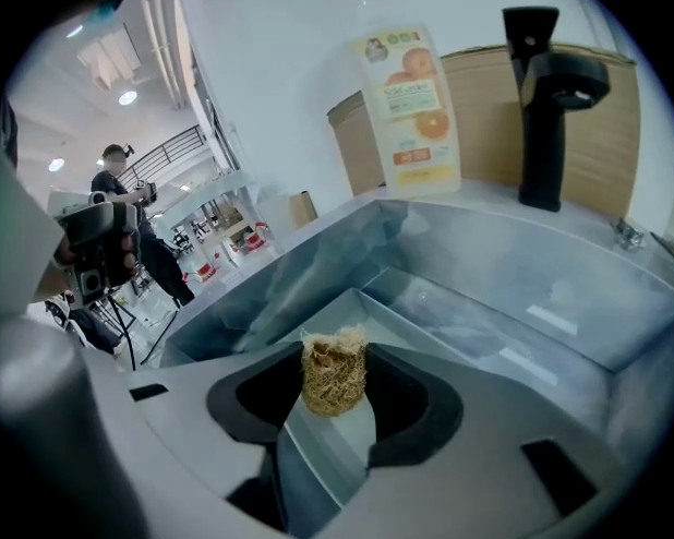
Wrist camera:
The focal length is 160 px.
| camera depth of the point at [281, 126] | 56.8 cm |
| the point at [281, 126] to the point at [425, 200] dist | 76.6 cm |
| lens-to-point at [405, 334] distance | 17.9 cm |
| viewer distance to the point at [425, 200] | 17.3 cm |
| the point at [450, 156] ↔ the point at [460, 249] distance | 10.8 cm |
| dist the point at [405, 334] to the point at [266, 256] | 19.0 cm |
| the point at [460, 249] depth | 16.7 cm |
